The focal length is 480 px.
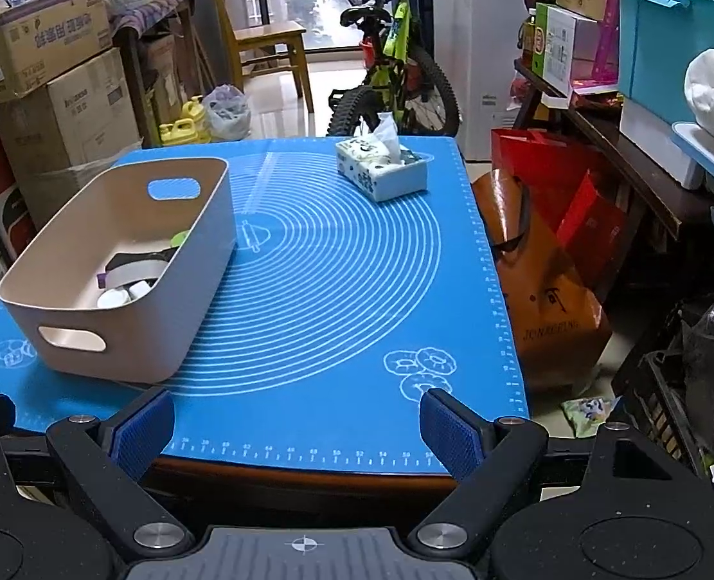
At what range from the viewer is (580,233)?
3.304 feet

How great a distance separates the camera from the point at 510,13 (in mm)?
1403

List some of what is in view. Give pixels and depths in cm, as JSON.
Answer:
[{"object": "beige bin", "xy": [204, 246], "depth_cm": 49.6}, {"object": "blue mat", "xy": [339, 285], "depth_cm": 57.1}, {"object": "tissue box", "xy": [381, 169], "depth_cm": 68.6}]

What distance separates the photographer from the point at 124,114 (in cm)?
136.1

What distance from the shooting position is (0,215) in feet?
3.79

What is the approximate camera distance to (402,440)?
406 millimetres

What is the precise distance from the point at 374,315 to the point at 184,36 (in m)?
2.00

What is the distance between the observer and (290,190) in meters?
0.75

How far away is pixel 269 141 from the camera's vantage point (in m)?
0.91

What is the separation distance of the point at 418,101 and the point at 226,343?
153.9cm

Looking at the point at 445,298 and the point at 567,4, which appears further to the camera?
the point at 567,4

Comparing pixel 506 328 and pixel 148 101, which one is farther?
pixel 148 101

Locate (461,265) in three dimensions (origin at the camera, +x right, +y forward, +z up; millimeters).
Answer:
(130, 589, 30)

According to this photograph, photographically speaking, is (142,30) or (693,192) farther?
(142,30)

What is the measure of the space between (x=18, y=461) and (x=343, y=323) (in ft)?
1.48

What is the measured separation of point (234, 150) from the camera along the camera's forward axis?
893 mm

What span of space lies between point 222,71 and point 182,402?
2202 mm

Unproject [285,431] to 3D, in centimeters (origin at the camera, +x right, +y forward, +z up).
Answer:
(-6.3, 41.6, -12.7)
